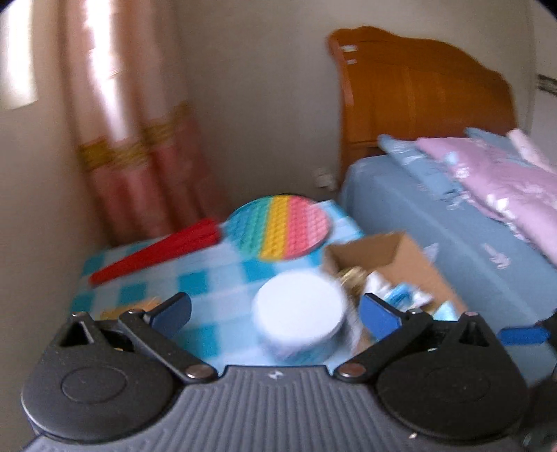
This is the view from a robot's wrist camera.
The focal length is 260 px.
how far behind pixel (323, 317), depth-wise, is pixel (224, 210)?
90.7 cm
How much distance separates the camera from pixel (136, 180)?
48.1 cm
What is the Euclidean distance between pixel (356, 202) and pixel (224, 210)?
58.8 cm
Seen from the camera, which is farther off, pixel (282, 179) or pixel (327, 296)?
Pixel (282, 179)
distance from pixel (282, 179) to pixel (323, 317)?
106.4 cm
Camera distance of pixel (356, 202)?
109.3 cm
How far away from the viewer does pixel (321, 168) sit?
128.2 cm
